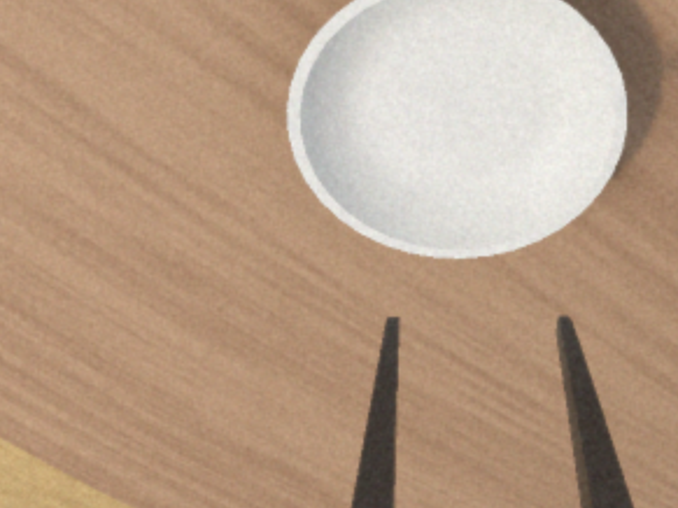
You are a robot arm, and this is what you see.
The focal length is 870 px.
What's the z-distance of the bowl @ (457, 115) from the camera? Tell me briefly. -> Somewhere near 21.1 centimetres.
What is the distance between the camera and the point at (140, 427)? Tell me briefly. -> Maybe 31.9 centimetres.
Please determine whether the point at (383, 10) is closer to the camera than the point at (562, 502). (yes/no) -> yes
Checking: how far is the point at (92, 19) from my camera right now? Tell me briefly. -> About 20.8 centimetres from the camera.
